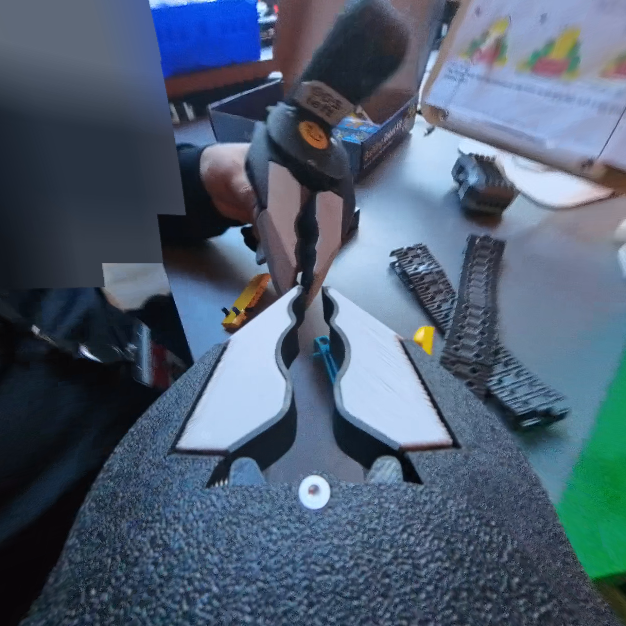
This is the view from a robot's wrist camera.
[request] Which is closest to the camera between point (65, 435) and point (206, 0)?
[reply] point (65, 435)
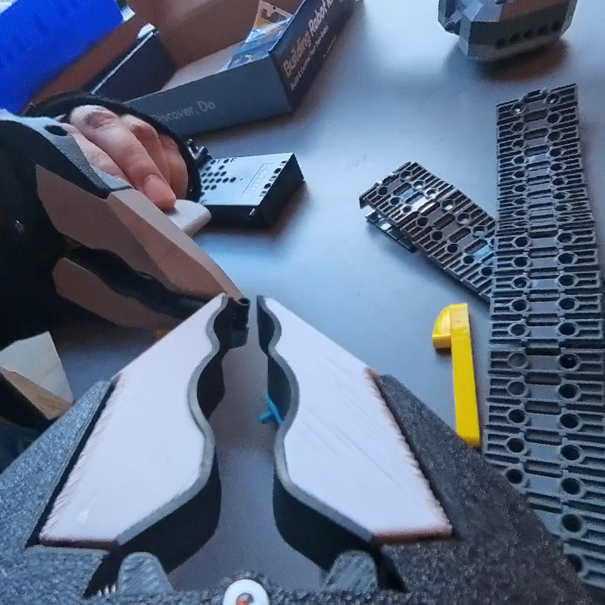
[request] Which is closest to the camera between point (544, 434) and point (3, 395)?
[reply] point (544, 434)
